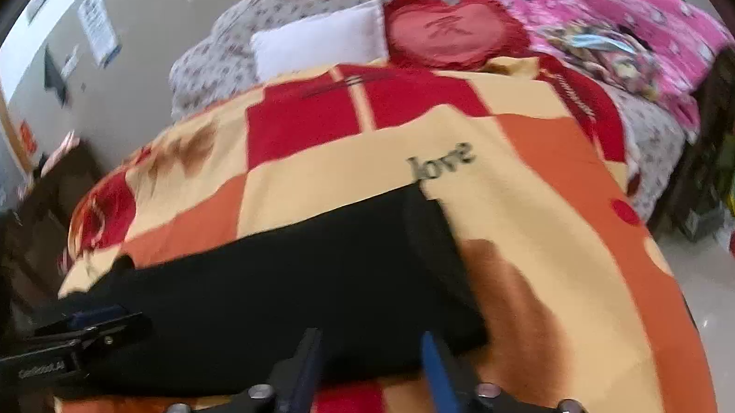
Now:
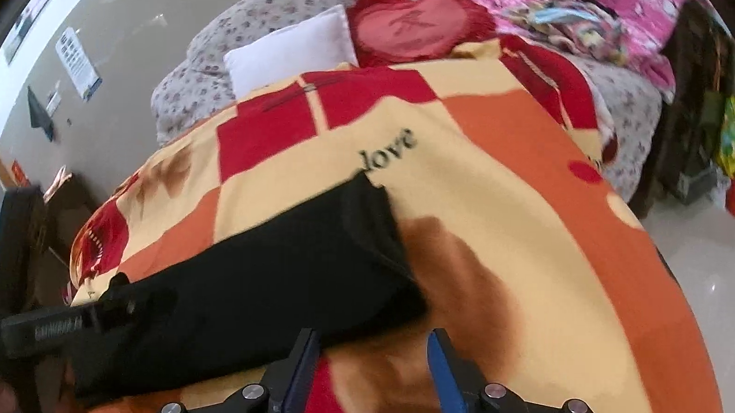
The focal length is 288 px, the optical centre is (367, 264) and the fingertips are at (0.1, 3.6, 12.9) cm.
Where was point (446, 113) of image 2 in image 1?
[498, 131]
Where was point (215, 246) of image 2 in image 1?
[241, 240]
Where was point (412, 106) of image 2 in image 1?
[465, 117]
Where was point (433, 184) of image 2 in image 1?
[490, 205]
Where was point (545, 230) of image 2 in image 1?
[599, 270]
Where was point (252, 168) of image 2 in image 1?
[285, 158]
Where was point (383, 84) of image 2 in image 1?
[436, 89]
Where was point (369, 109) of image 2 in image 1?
[421, 114]
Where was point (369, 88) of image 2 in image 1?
[420, 92]
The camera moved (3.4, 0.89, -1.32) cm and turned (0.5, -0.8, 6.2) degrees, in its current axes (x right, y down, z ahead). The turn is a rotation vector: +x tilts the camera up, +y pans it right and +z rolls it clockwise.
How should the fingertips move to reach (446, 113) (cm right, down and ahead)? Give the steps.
In image 1: (498, 131)
Lens distortion: too large to triangulate
Depth by eye ~ 22.3 cm
Right of the camera ~ 7.0 cm
Down from the camera ~ -13.4 cm
Offset = (right, down, depth) - fingertips = (7.0, -13.4, 22.3) - (0.1, 3.6, 12.9) = (6.9, -17.0, 9.4) cm
Would the fingertips close on that exact spot? no
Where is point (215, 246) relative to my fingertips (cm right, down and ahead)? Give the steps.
In image 1: (241, 240)
Lens distortion: too large to triangulate
Depth by eye ~ 21.7 cm
Right of the camera ~ -12.8 cm
Down from the camera ~ -1.5 cm
Offset = (right, down, depth) - fingertips = (-12.8, -1.5, 21.7) - (0.1, 3.6, 12.9) = (-12.9, -5.1, 8.8) cm
Would the fingertips close on that exact spot? no
